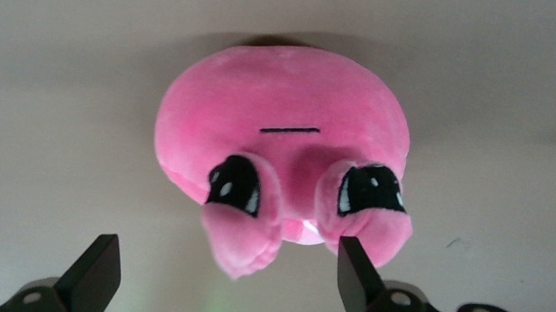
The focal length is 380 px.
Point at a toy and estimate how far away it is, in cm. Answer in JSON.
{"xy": [284, 138], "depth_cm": 22.0}
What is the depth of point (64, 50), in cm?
34.3
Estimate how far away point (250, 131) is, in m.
0.223
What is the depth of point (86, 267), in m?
0.124
